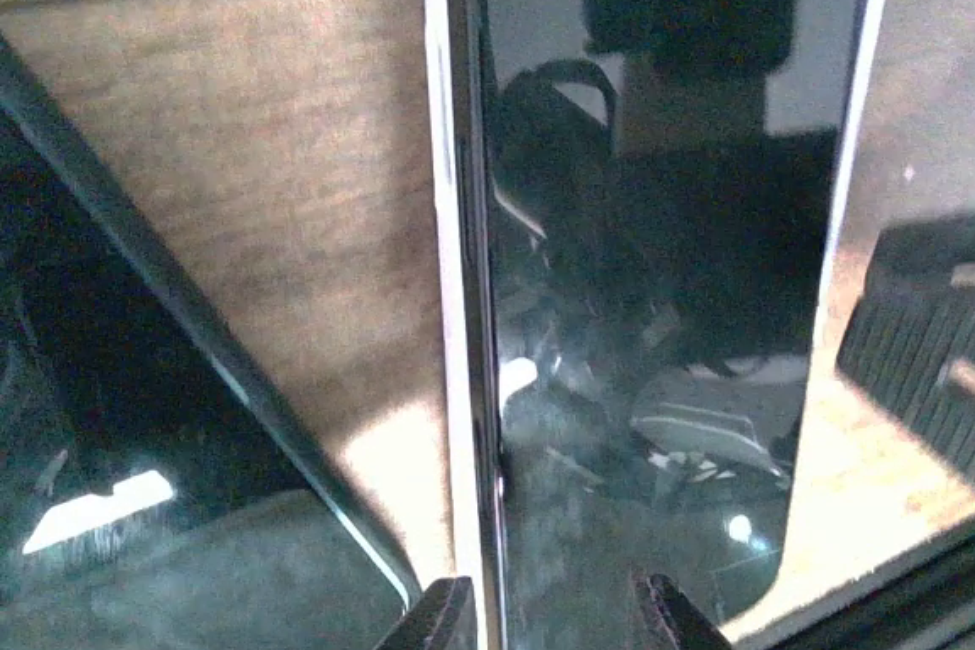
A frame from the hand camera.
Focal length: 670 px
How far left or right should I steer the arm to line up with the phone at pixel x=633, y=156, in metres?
Best guess: 0.012 m to the right.

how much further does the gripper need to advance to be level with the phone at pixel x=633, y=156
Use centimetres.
About 3.3 cm, forward only.

